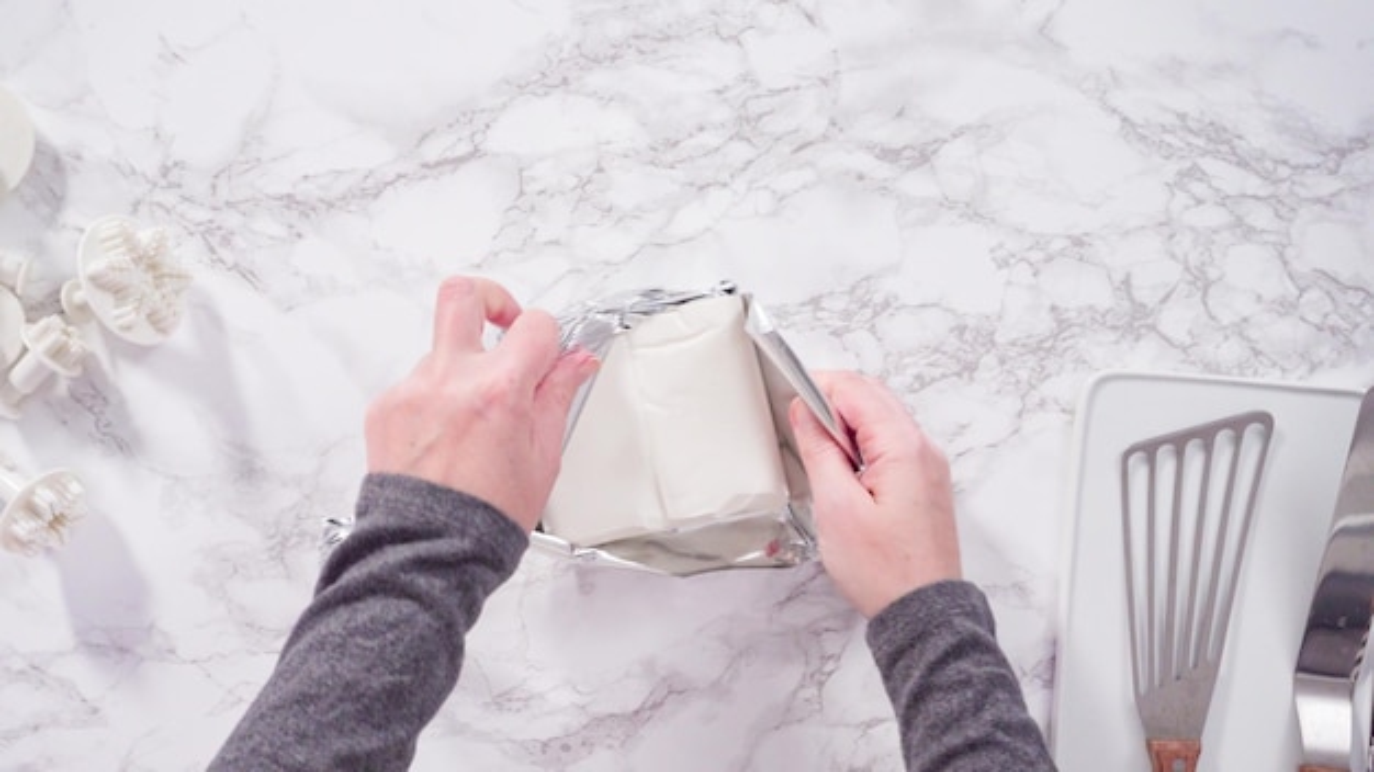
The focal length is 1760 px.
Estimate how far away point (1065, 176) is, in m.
0.99
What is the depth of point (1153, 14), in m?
1.00
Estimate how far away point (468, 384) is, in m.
0.82
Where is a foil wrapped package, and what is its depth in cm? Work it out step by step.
Position in the image: (679, 437)
Opposite edges: (573, 560), (775, 332)
Span in pixels = sqrt((775 - 573)**2 + (560 - 332)**2) = 305 px
Real span ~ 15.6 cm
Depth = focal length * real span / span in pixels = 1760 * 15.6 / 305 = 90.0 cm
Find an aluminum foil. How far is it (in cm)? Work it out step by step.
Position in the image: (718, 536)
Opposite edges: (332, 518), (859, 466)
Span in pixels = sqrt((859 - 332)**2 + (518 - 466)**2) = 530 px
Real span ~ 27.8 cm
Depth = focal length * real span / span in pixels = 1760 * 27.8 / 530 = 92.3 cm
